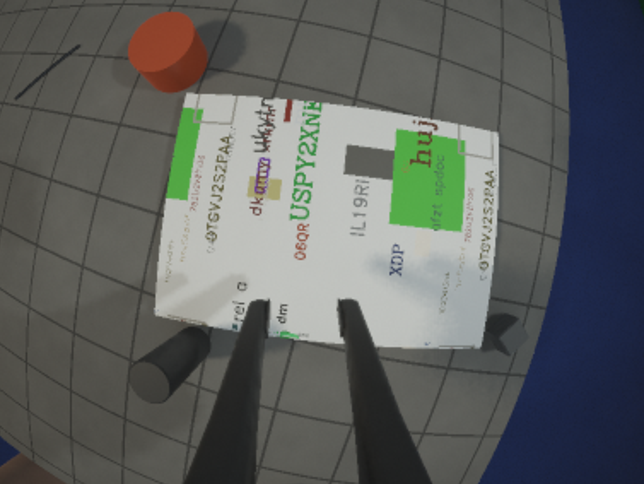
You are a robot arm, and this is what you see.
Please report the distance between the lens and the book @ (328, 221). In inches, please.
7.0 inches.
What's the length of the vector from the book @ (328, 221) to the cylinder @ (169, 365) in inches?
4.2 inches.
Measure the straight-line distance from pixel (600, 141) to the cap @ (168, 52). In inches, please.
50.1 inches.
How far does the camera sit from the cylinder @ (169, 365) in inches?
5.1 inches.
